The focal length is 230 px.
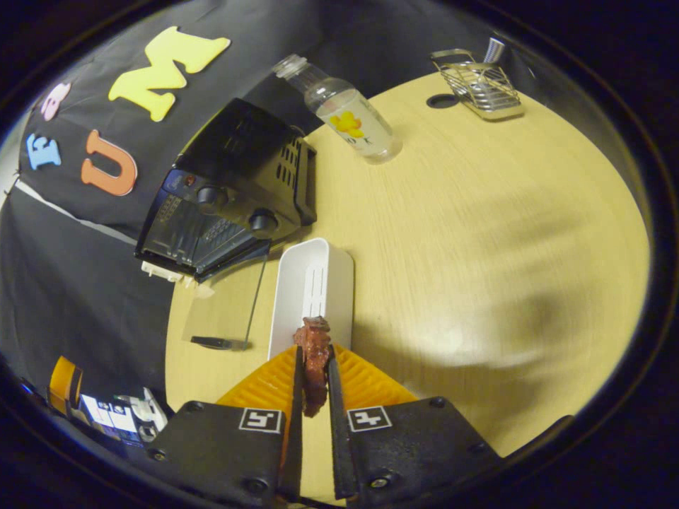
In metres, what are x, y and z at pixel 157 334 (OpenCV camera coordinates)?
(-0.989, 0.508, 0.879)

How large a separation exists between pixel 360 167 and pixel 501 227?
8.34 inches

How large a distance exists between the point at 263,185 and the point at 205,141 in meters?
0.094

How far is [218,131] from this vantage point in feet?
0.691

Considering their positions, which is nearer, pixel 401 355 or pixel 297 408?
pixel 297 408

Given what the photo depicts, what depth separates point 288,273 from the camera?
24.4cm

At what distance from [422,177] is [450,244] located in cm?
9.7

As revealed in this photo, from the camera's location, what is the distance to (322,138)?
40.4cm

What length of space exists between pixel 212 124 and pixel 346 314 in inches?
11.74

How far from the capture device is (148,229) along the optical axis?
10.09 inches

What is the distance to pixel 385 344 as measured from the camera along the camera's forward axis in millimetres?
183

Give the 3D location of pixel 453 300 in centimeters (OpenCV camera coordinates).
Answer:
(9.4, 4.1, 16.5)

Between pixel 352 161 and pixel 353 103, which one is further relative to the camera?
pixel 352 161

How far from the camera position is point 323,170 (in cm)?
35.1

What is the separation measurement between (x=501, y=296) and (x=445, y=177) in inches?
5.72

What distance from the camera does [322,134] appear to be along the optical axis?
412mm

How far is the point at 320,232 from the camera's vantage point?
29.7cm

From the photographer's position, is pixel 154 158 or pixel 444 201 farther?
pixel 154 158

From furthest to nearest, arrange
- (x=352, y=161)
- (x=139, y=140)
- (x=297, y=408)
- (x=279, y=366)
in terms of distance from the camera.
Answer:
(x=139, y=140)
(x=352, y=161)
(x=279, y=366)
(x=297, y=408)

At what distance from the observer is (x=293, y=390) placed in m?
0.085

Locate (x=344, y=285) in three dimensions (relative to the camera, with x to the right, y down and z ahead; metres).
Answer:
(0.005, 0.032, 0.209)

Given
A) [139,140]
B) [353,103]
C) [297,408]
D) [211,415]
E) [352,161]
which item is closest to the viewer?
[211,415]

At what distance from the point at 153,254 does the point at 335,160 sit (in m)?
0.417
